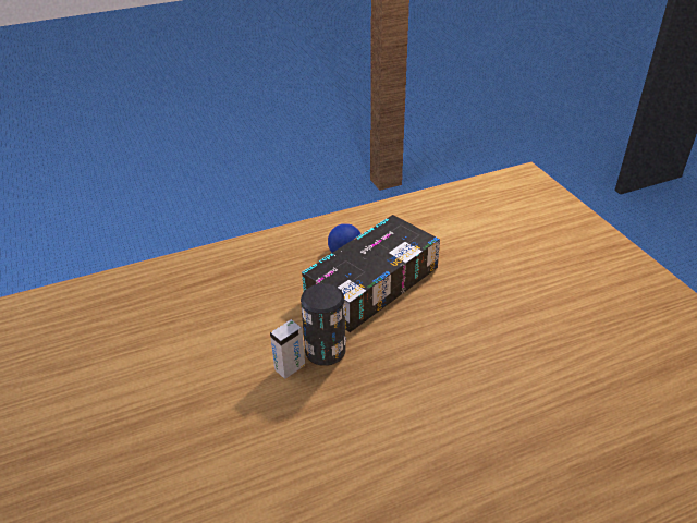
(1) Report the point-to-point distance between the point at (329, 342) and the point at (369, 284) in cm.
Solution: 13.5 cm
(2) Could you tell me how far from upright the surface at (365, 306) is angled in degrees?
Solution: 0 degrees
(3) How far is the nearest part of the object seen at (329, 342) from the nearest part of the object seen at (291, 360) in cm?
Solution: 0.9 cm
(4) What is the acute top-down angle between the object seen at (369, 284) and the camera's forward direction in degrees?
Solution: 45 degrees
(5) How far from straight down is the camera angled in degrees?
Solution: 51 degrees
